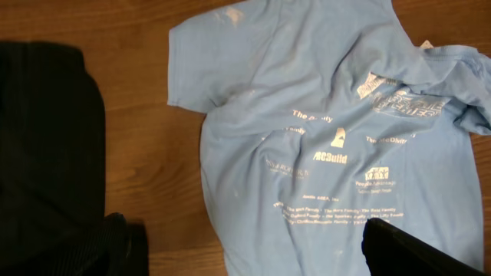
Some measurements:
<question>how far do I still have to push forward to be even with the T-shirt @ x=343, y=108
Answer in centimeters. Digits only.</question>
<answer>29.0</answer>
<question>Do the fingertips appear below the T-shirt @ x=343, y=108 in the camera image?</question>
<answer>yes</answer>
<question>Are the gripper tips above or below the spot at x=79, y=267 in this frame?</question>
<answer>above</answer>
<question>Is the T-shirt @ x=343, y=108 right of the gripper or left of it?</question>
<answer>right</answer>
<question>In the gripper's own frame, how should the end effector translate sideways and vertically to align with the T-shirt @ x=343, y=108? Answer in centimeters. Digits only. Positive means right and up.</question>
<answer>14.8, -5.3</answer>
